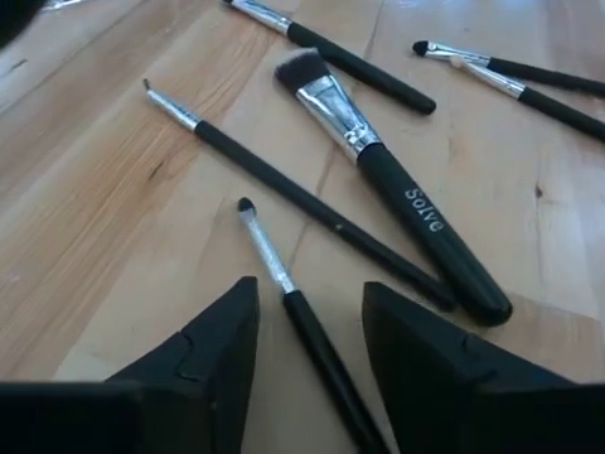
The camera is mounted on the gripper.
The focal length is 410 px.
> Give the depth of the surface at x=349, y=284 relative to the camera.
12.0cm.
> What's the range from the camera to the surface at x=95, y=92?
15.3cm.
> Camera distance of the surface at x=161, y=189?
13.0cm.
> How far is the surface at x=390, y=197 from me, looking through this camera?
13.2cm.
> what is distance of the surface at x=111, y=391 to the camera
3.4cm.
> From this vantage point, how far off is the surface at x=130, y=150?
13.8cm.
> Report the depth value at the surface at x=177, y=183.
13.3cm.
